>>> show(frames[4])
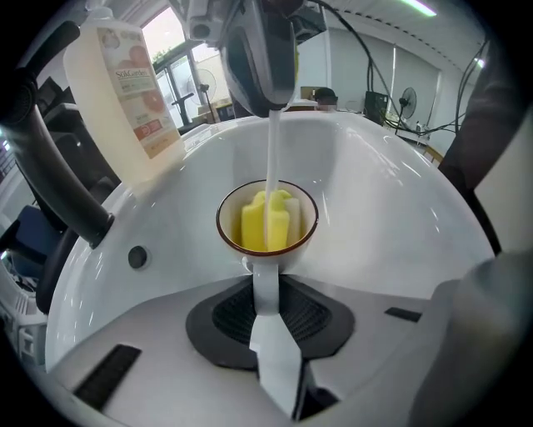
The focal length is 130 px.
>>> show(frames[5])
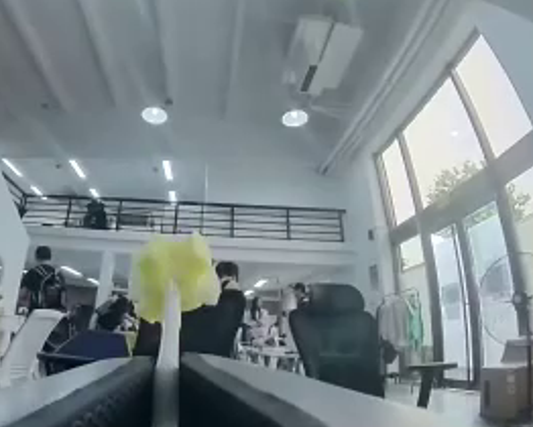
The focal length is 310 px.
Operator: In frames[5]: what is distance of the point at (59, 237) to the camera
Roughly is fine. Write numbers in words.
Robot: Five hundred forty-nine centimetres.
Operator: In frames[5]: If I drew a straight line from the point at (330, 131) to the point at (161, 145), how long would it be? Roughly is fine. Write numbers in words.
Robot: Three hundred eighty-five centimetres.
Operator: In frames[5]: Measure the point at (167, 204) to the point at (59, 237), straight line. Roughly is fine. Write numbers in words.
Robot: Two hundred fifty-three centimetres.
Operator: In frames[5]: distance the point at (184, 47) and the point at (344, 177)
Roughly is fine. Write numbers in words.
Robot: Four hundred fifty-eight centimetres.
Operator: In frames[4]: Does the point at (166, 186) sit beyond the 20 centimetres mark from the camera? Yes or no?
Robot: No.
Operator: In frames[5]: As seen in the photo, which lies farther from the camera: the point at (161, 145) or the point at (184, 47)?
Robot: The point at (161, 145).
